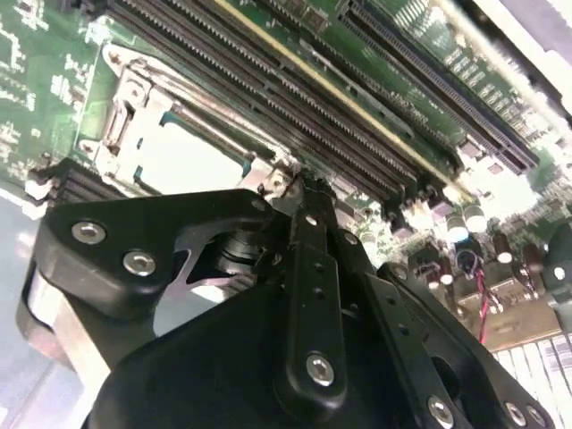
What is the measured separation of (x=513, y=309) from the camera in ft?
0.560

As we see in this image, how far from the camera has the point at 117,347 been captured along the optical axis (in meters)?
0.065

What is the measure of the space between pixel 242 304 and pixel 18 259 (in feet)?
0.572

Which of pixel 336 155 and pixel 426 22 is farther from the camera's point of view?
pixel 336 155

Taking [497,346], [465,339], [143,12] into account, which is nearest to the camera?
[465,339]

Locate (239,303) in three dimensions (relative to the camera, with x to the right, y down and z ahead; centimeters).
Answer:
(-1.0, 2.0, 7.7)

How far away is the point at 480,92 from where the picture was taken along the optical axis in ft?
0.399

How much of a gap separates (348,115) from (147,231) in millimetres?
88

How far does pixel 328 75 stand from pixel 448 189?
0.207 ft

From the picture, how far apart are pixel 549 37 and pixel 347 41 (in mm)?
80

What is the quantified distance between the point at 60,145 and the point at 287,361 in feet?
0.563

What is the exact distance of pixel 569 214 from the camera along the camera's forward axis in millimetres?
150

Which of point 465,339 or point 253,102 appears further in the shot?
point 253,102

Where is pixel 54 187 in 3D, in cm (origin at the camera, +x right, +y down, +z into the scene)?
(-11.8, -1.3, 18.1)

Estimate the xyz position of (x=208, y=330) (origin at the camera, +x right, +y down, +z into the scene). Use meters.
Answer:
(-0.014, 0.022, 0.068)

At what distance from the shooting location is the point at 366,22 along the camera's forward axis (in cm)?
10.4

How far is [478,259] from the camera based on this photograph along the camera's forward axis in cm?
16.1

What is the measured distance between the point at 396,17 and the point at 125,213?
3.88 inches

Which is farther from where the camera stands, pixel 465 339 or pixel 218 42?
pixel 218 42

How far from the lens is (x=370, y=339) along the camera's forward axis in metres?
0.082

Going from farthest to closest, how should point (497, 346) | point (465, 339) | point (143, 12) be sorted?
point (497, 346) → point (143, 12) → point (465, 339)

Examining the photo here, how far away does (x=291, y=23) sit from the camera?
0.382 feet

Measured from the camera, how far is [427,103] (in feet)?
0.420
